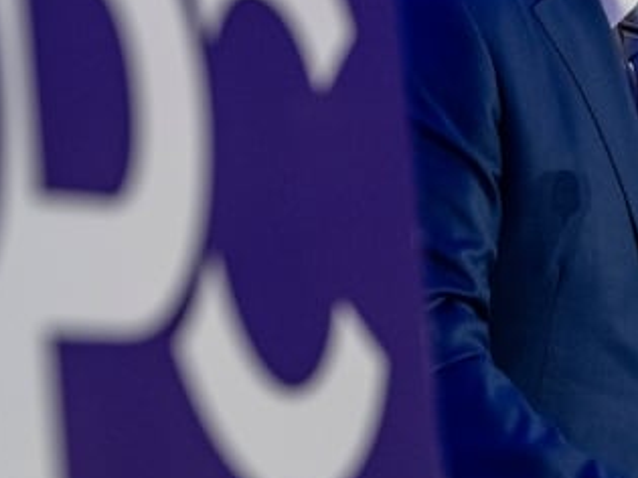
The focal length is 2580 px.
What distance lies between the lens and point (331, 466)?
1.05 metres

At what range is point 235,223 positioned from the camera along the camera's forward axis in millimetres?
1014

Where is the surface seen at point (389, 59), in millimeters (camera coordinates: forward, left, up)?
(1115, -31, 78)

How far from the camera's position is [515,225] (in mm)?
2169

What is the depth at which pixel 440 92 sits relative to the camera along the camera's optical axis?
2.17 m

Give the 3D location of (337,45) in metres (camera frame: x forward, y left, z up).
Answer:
(1.08, -0.01, 0.08)

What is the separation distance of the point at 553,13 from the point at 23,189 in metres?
1.38

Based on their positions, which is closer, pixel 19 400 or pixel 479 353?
pixel 19 400

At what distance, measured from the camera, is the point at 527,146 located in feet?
7.14

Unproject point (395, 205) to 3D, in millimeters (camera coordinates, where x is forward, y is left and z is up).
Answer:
(1100, -33, 14)

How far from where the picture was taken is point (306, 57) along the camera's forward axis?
41.8 inches

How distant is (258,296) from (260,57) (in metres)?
0.10

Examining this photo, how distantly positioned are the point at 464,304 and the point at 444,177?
111 millimetres

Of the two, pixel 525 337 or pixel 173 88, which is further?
pixel 525 337

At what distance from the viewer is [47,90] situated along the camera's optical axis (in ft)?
3.06

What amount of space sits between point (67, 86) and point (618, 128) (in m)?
1.34

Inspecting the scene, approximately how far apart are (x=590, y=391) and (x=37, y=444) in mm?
1314

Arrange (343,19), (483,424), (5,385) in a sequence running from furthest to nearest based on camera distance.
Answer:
(483,424) → (343,19) → (5,385)

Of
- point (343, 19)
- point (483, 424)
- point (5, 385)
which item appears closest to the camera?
point (5, 385)

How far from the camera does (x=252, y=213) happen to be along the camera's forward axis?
1.02 metres

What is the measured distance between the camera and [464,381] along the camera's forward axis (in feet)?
6.62

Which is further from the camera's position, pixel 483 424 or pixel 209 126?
pixel 483 424

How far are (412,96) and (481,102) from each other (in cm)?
7
